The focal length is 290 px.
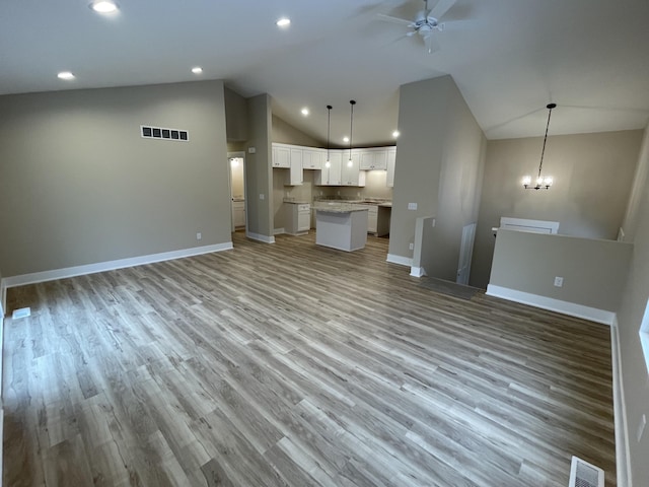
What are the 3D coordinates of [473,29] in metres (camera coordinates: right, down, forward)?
(1.81, -2.61, 3.54)

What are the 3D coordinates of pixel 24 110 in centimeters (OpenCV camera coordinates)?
(-413, -184, 400)

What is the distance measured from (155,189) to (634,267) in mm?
6690

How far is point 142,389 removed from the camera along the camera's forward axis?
2.22 metres

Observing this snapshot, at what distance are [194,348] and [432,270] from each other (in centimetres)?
416

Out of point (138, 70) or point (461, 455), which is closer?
point (461, 455)

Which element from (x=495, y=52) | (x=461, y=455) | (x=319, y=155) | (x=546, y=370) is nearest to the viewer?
(x=461, y=455)

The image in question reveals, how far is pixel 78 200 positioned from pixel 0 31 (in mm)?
2939

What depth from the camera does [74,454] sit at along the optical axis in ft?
5.53

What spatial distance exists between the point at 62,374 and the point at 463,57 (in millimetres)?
5826

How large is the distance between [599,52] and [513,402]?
4.22 meters

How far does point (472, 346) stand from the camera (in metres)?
2.88

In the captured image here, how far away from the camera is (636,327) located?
2.06 metres

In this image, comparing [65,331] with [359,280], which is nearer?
[65,331]

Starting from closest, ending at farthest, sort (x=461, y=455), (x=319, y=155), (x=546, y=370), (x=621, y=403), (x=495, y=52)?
(x=461, y=455) → (x=621, y=403) → (x=546, y=370) → (x=495, y=52) → (x=319, y=155)

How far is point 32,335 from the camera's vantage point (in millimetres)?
2930

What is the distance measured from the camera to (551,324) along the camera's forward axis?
338 centimetres

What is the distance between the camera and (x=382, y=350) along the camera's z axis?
279 cm

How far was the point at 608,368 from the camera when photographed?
8.54 feet

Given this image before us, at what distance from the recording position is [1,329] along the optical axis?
2945 millimetres

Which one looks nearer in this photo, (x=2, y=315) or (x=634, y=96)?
(x=2, y=315)

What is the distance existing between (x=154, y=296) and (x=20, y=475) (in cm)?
248

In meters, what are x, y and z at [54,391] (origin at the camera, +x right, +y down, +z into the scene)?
(-2.03, 1.11, 2.18)
